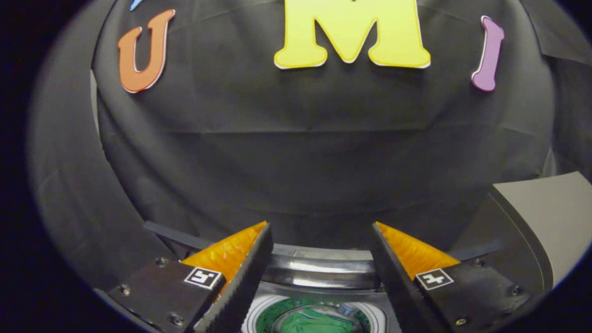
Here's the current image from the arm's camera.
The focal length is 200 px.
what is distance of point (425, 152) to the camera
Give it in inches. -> Approx. 18.2 in.
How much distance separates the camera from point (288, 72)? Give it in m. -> Approx. 0.392 m.
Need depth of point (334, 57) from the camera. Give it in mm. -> Approx. 357 mm.
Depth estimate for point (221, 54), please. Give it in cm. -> Approx. 38.1 cm.
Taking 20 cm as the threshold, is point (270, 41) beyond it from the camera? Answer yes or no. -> Yes.
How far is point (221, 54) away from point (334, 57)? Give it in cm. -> Approx. 27.0 cm.
